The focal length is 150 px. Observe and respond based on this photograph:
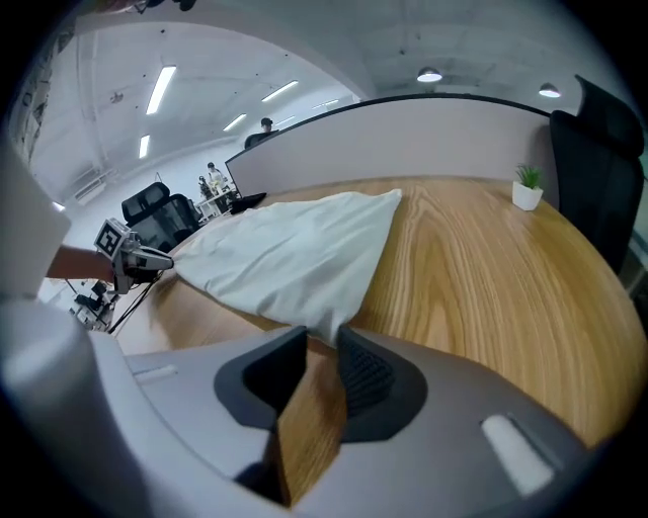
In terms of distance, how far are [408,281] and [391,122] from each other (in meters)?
0.48

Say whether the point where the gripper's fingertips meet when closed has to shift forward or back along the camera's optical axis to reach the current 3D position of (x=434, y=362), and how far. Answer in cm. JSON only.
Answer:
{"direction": "back", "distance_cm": 5.5}

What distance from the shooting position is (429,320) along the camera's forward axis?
0.10 metres

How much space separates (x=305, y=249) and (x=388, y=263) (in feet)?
0.32

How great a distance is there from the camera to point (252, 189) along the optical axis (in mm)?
741

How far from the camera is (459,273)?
12.4 centimetres

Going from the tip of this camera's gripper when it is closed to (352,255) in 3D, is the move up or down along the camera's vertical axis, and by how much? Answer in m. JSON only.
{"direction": "up", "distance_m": 0.051}

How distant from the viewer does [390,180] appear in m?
0.42

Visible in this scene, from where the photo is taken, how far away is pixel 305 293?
136 mm

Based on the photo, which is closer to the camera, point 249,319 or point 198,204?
point 249,319

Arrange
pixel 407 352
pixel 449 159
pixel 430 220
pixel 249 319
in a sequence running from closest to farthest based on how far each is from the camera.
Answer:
1. pixel 407 352
2. pixel 249 319
3. pixel 430 220
4. pixel 449 159

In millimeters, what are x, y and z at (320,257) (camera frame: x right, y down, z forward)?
(-4, 5, 162)

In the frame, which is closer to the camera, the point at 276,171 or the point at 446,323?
the point at 446,323

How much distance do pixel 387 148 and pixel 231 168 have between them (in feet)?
2.55

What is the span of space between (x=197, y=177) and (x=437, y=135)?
6210 mm

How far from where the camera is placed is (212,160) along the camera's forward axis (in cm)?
424.8

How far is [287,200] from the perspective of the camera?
499mm

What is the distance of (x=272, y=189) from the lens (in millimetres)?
691

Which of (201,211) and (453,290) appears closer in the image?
(453,290)

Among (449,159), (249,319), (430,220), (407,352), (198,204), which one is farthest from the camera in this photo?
(198,204)

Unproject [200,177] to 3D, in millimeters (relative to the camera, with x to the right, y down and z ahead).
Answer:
(-4098, -2514, 3969)

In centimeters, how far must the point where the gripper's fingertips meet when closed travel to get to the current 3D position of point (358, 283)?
5.6

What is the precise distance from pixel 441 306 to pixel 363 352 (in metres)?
0.09

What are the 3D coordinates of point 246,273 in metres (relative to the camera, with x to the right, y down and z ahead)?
(-0.094, 0.025, 0.173)

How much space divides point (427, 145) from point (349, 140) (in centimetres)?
24.5

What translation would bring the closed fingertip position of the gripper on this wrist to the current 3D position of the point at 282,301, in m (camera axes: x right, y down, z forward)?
(-0.031, -0.008, 0.029)

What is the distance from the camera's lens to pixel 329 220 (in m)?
0.22
